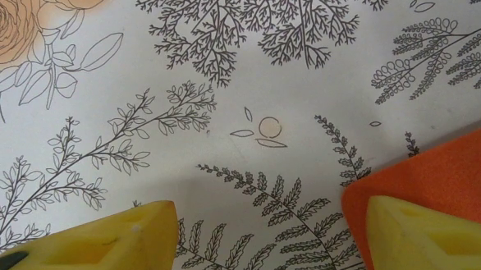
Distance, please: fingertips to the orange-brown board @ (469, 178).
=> 5.8 centimetres.
